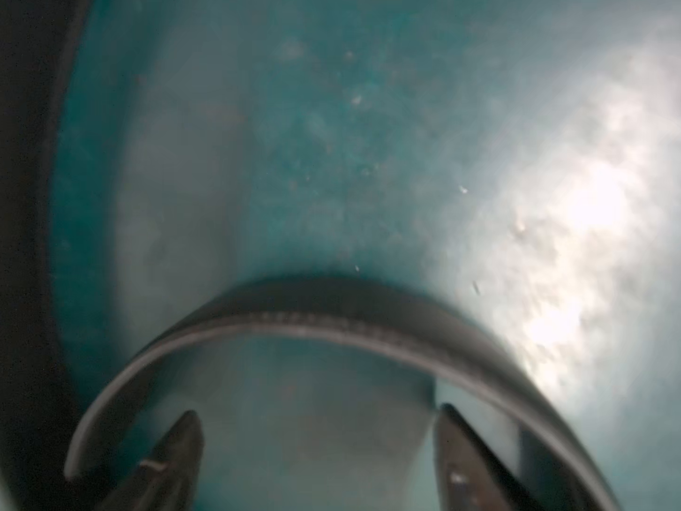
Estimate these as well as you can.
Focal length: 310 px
**what depth is the spot at pixel (597, 342) at
Roughly is fine.**
9 centimetres

**Which of the spot at pixel (521, 42) or the spot at pixel (92, 375) is the shorter distance from the camera?**
the spot at pixel (521, 42)

**Could you tell me how far apart the spot at pixel (92, 375) and the spot at pixel (221, 491) really are? Roughly is fine.**
7 centimetres

